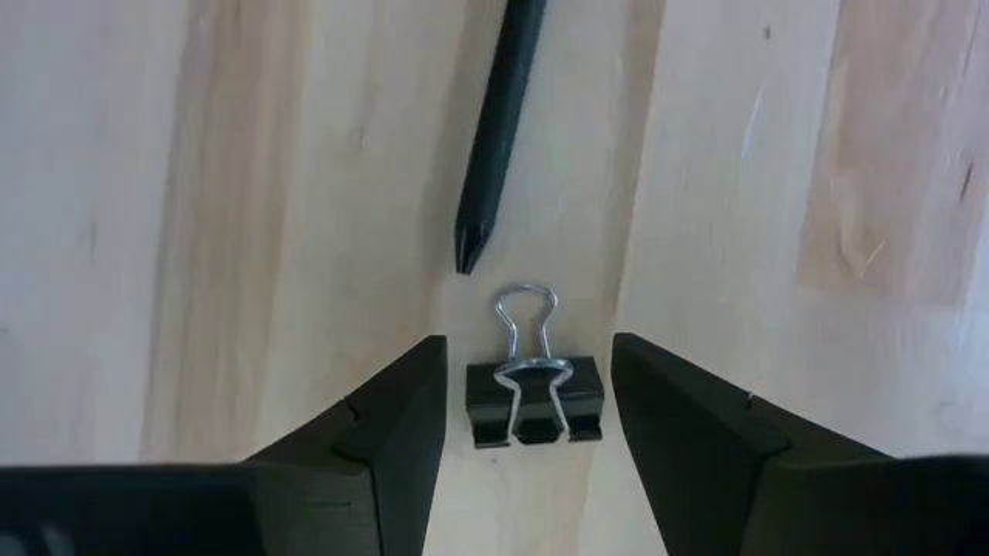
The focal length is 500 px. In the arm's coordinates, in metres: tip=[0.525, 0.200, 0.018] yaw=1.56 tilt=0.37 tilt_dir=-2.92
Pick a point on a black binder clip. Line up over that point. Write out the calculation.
Black binder clip: at (533, 394)
Where the gripper would land: (540, 348)
Gap right in the image ≈ -0.002 m
Gap up in the image ≈ -0.011 m
Image right, in the arm's axes = (cos(yaw), sin(yaw)) = (cos(1.56), sin(1.56)) = (0.011, 1.000)
Image up, in the arm's axes = (-sin(yaw), cos(yaw)) = (-1.000, 0.011)
Move = gap right × image right + gap up × image up = -0.002 × (0.011, 1.000) + (-0.011) × (-1.000, 0.011) = (0.011, -0.002) m
New position = tip + move = (0.525, 0.200) + (0.011, -0.002) = (0.536, 0.198) m
Distance to move = √(0.011² + (-0.002)²) = 0.011 m
Lined up to begin with (within 0.02 m)? 0.011 < 0.02, so yes
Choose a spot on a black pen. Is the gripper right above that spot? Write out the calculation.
Black pen: at (472, 247)
Where the gripper would land: (540, 348)
Gap right in the image ≈ -0.017 m
Gap up in the image ≈ 0.025 m
Image right, in the arm's axes = (cos(yaw), sin(yaw)) = (cos(1.56), sin(1.56)) = (0.011, 1.000)
Image up, in the arm's axes = (-sin(yaw), cos(yaw)) = (-1.000, 0.011)
Move = gap right × image right + gap up × image up = -0.017 × (0.011, 1.000) + 0.025 × (-1.000, 0.011) = (-0.025, -0.017) m
New position = tip + move = (0.525, 0.200) + (-0.025, -0.017) = (0.500, 0.183) m
Distance to move = √((-0.025)² + (-0.017)²) = 0.030 m
Lined up (within 0.02 m)? 0.030 ≥ 0.02, so no
